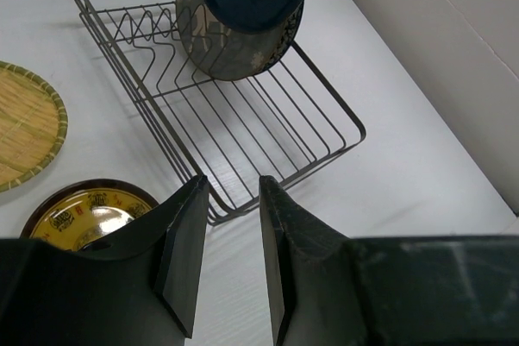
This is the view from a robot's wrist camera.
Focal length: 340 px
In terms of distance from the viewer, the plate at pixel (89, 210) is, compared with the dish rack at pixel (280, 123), closer.
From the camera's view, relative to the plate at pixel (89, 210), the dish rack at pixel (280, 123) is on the right.
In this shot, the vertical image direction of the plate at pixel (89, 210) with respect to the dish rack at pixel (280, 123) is down.
